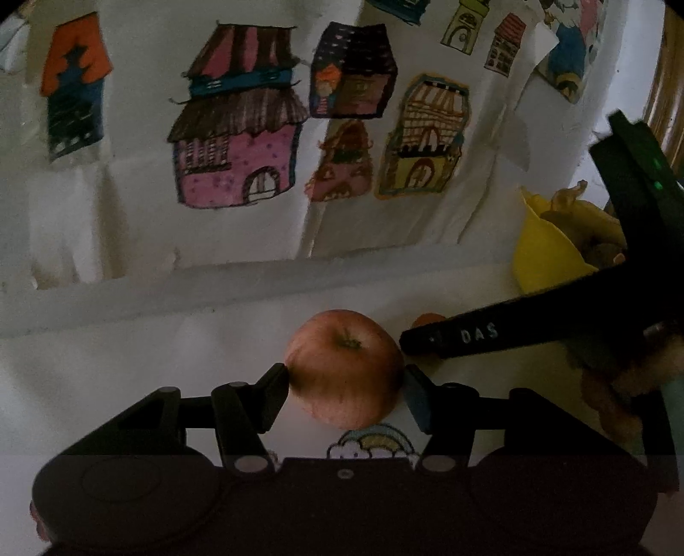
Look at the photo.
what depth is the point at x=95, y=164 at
12.7 centimeters

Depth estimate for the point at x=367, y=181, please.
21.7 centimeters

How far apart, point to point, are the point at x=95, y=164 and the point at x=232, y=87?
8.9 centimeters

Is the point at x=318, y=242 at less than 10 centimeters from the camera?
No

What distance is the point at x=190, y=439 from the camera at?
14.7 centimeters

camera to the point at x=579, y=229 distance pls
24.9 centimeters

